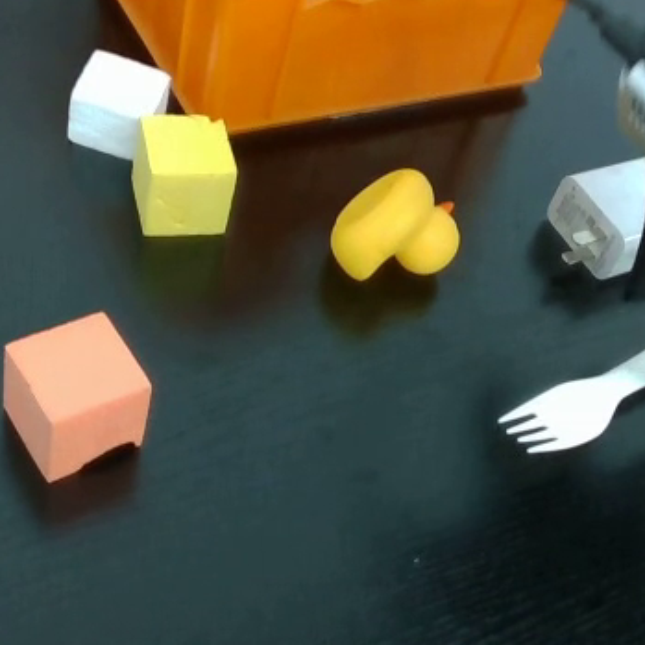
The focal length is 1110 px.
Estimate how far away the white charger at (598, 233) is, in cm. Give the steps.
Actual span ≈ 5.3 cm
Edge pixels: (598, 169), (598, 279)
Apparent span = 279 − 169 = 110 px
Depth = focal length × actual span / apparent span = 1110 × 5.3 / 110 = 53.5 cm
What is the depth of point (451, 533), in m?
0.407
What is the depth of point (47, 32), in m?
0.539
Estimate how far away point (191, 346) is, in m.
0.437
